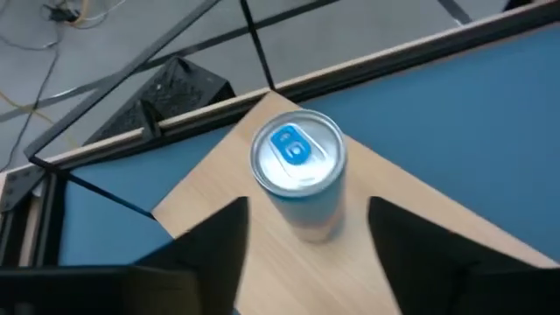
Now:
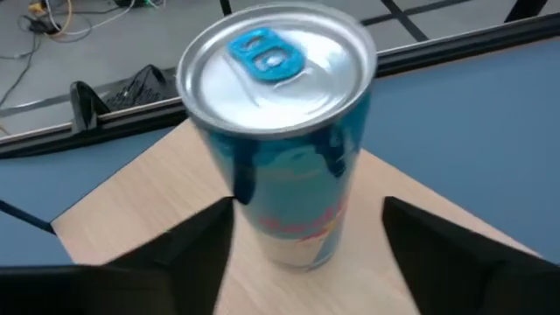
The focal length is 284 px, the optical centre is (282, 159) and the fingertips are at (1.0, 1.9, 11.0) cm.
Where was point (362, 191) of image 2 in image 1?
[364, 180]
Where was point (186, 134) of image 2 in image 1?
[233, 141]
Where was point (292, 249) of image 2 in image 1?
[315, 232]
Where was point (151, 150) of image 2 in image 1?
[210, 156]
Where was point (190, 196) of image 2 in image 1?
[244, 190]
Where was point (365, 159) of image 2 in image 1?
[366, 155]
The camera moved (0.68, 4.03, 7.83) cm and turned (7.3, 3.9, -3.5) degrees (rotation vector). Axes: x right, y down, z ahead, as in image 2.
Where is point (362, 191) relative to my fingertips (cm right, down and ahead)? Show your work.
In image 1: (364, 180)
Lens distortion: small
Without the rotation = (364, 180) rotated by (-7.3, -3.9, 3.5) degrees = (342, 221)
Parallax in y = 221 - 191 = 30 px
Pixels from centre = 221 - 159 = 62 px
Depth = (focal length * move down - pixels from centre * move ahead) / parallax = (284 * 4.03 - 62 * 7.83) / 30 = (1144.52 - 485.46) / 30 = 659.06 / 30 = 22.0 cm
Right of the camera = (x - centre x) * depth / focal length = (362 - 282) * 22.0 / 284 = 6.2 cm
Down from the camera = (y - centre y) * depth / focal length = (191 - 159) * 22.0 / 284 = 2.5 cm
Offset = (right, down, depth) - fingertips = (6.2, 2.5, 22.0) - (1.0, 1.9, 11.0) = (5.2, 0.6, 11.0) cm
If I closed now, would that point be between the fingertips? no
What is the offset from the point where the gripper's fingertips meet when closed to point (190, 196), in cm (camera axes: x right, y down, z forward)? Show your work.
In image 1: (244, 190)
Lens distortion: small
Without the rotation = (244, 190) rotated by (-7.3, -3.9, 3.5) degrees = (220, 225)
Parallax in x = 220 - 190 = 30 px
Pixels from centre = 220 - 282 = -62 px
Depth = (focal length * move right - pixels from centre * move ahead) / parallax = (284 * 0.68 - (-62) * 7.83) / 30 = (193.12 - (-485.46)) / 30 = 678.58 / 30 = 22.6 cm
Right of the camera = (x - centre x) * depth / focal length = (190 - 282) * 22.6 / 284 = -7.3 cm
Down from the camera = (y - centre y) * depth / focal length = (196 - 159) * 22.6 / 284 = 2.9 cm
Offset = (right, down, depth) - fingertips = (-7.3, 2.9, 22.6) - (1.0, 1.9, 11.0) = (-8.3, 1.0, 11.6) cm
If I closed now, would that point be between the fingertips? no
